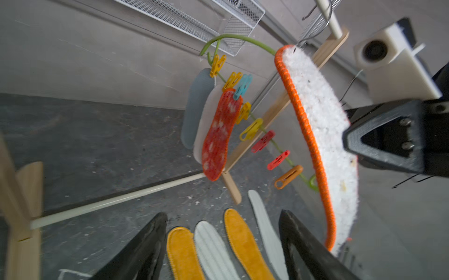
From the fingertips, the nearer of the yellow clip at x=251, y=129 and the blue-grey insole is the yellow clip.
